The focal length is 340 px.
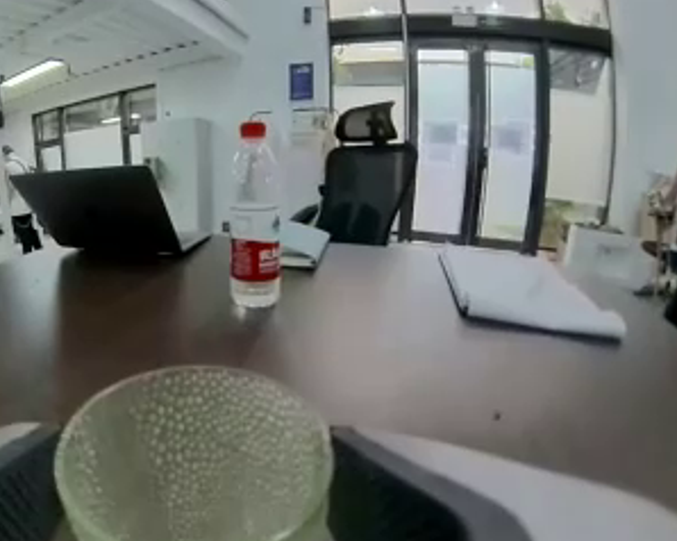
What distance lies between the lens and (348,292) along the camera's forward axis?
504 mm

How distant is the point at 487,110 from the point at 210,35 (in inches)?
122.54

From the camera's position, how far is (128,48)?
125.45 inches

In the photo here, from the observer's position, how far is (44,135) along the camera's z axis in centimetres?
409.0

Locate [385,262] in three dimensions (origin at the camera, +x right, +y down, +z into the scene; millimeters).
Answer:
(86, -14, 670)

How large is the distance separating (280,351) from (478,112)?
4.337 metres

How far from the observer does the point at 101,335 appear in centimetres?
30.0

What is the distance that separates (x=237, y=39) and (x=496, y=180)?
3350mm

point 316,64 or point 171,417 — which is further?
point 316,64

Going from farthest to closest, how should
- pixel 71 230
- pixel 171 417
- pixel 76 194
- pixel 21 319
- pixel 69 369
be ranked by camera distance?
1. pixel 71 230
2. pixel 76 194
3. pixel 21 319
4. pixel 69 369
5. pixel 171 417

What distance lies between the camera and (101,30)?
2540mm

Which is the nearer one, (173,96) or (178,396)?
(178,396)

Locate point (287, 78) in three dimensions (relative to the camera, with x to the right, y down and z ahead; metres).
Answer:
(-0.462, -2.222, 3.693)

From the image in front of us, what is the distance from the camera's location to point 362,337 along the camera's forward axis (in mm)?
379

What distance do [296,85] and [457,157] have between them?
200.4cm

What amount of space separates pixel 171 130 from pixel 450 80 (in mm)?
3295

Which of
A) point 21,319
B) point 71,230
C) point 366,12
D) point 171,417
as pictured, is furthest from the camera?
point 366,12

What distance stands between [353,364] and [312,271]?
27.2 cm

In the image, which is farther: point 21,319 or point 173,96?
point 173,96

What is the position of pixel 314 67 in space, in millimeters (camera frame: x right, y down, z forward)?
(-136, -2304, 3662)

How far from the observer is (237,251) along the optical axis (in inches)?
15.64

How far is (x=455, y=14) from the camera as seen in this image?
357.3cm

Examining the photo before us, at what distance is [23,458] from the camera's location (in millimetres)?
47
